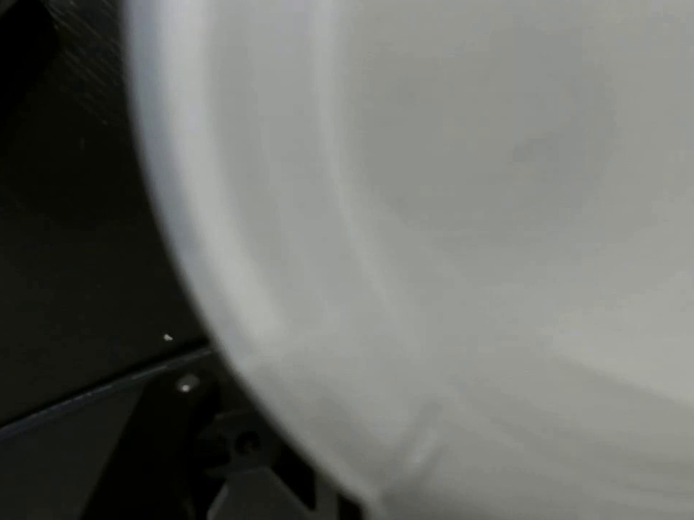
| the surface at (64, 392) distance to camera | 281 millimeters |
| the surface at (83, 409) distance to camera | 284 millimeters |
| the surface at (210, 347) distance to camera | 274 millimeters |
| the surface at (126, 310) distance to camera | 270 millimeters |
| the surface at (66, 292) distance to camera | 268 millimeters |
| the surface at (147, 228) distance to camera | 260 millimeters |
